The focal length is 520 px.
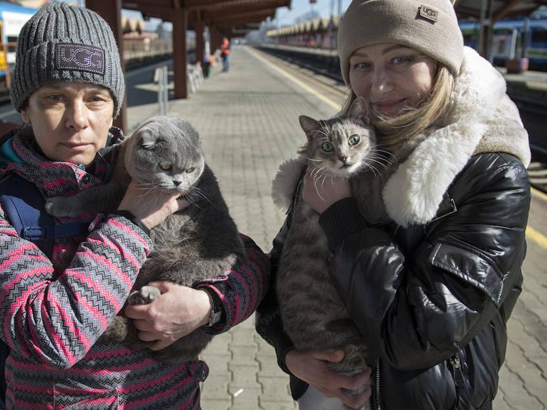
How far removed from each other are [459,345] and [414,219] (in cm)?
38

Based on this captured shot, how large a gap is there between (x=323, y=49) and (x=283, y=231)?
78.9m

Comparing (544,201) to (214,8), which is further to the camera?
(214,8)

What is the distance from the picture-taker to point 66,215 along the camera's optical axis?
1570mm

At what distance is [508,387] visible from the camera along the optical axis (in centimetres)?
409

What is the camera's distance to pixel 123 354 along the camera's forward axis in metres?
1.63

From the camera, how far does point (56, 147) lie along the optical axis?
1.65 meters

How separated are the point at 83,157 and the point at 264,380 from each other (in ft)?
9.58

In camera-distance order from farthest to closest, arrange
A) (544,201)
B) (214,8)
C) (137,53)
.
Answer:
(137,53)
(214,8)
(544,201)

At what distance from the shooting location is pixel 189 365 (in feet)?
6.02

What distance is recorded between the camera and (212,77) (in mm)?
33220

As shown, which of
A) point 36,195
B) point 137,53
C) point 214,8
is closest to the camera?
point 36,195

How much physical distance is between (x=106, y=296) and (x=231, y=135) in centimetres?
1239

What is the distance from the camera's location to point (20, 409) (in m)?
1.61

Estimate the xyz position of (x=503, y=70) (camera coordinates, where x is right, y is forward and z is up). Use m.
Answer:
(16.29, 39.08, 9.60)

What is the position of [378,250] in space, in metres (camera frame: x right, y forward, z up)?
(0.31, 1.59, -0.14)

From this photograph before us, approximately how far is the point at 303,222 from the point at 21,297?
102 cm

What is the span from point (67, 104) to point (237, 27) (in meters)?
63.7

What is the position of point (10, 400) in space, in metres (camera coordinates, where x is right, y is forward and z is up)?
(-0.90, 1.68, -0.67)

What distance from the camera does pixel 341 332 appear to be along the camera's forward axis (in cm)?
186

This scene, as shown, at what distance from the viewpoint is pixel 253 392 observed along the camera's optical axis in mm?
3955

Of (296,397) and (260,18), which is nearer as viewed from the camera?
(296,397)

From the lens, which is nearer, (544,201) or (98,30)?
(98,30)
